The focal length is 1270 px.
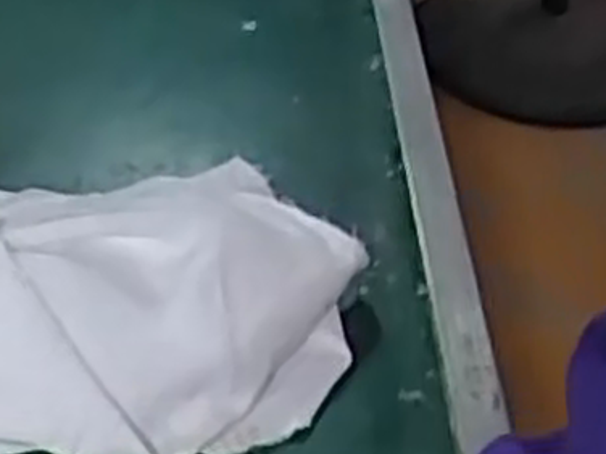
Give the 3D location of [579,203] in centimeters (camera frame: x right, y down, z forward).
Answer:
(38.1, -3.4, 180.7)

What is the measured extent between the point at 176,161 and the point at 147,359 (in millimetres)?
166

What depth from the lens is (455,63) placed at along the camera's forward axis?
6.326 feet

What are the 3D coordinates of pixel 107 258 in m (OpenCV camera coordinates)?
(-0.078, 0.013, 0.503)

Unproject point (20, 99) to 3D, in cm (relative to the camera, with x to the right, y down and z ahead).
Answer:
(-14.8, -6.7, 65.5)

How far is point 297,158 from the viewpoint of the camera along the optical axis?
61.9cm

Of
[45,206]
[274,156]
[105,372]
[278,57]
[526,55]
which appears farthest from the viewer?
[526,55]

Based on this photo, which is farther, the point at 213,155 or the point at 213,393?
the point at 213,155

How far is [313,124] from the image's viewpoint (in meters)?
0.64

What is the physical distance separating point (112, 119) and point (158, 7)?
0.10 meters

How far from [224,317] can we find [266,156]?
0.468ft

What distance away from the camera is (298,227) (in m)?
0.53

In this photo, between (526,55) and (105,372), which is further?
(526,55)

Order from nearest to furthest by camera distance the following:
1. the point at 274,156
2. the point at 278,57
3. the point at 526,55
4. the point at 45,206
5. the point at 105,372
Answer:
the point at 105,372, the point at 45,206, the point at 274,156, the point at 278,57, the point at 526,55

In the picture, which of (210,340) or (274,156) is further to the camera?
(274,156)

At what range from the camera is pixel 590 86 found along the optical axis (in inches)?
75.59

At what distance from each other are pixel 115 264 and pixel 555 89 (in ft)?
4.89

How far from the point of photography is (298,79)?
0.67 metres

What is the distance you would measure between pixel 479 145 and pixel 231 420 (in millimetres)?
1405

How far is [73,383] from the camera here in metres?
0.48

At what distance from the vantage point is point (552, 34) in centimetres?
190.7

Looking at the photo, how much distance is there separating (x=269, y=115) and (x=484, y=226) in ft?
3.82

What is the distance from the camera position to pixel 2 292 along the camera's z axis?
486mm
